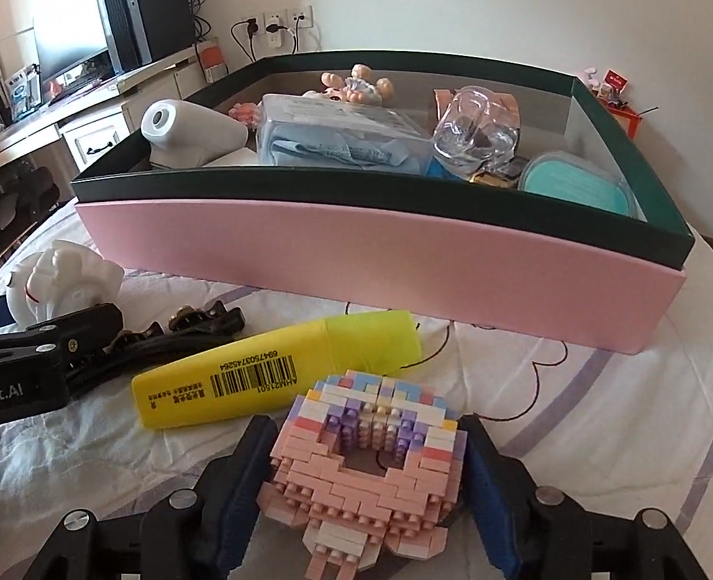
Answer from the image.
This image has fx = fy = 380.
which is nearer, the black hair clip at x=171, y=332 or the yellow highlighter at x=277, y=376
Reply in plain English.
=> It's the yellow highlighter.
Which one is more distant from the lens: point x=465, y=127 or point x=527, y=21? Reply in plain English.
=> Point x=527, y=21 is further.
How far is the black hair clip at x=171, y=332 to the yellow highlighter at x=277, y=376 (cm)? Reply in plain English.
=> ~6.0 cm
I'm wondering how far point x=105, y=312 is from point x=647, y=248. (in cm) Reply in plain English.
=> Just about 20.4 cm.
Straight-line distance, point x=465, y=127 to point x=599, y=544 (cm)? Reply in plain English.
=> Approximately 18.2 cm.
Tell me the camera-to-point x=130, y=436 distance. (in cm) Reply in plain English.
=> Looks like 11.8 cm.
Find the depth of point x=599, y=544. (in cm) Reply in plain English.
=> The camera is 5.5 cm from point x=599, y=544.
